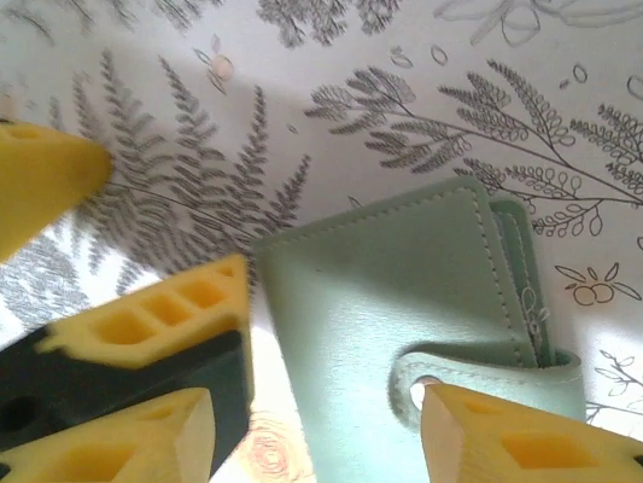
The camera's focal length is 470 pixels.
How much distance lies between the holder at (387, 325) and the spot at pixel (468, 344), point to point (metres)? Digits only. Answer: 0.020
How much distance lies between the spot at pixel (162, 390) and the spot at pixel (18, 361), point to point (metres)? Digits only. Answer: 0.026
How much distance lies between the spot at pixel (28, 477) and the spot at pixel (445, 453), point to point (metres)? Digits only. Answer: 0.063
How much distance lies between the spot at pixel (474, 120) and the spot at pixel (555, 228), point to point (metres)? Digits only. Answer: 0.035
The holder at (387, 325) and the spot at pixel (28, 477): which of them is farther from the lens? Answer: holder at (387, 325)
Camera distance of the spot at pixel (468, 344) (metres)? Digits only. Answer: 0.117
